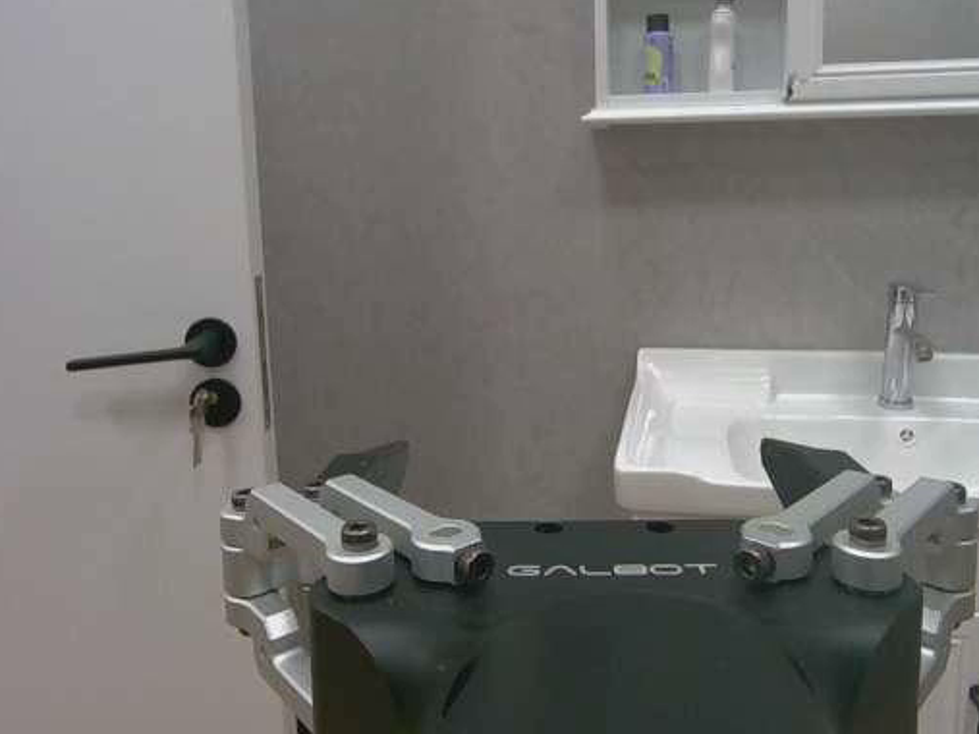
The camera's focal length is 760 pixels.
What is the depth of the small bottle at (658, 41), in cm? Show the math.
Physical size ≈ 10.9 cm
Edges: (658, 14), (658, 91)
Apparent size = 91 − 14 = 77 px
Distance from the camera = focal length × physical size / apparent size = 760 × 10.9 / 77 = 107.6 cm
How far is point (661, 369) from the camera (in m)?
1.172
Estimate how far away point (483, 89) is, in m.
1.190
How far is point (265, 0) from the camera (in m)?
1.226
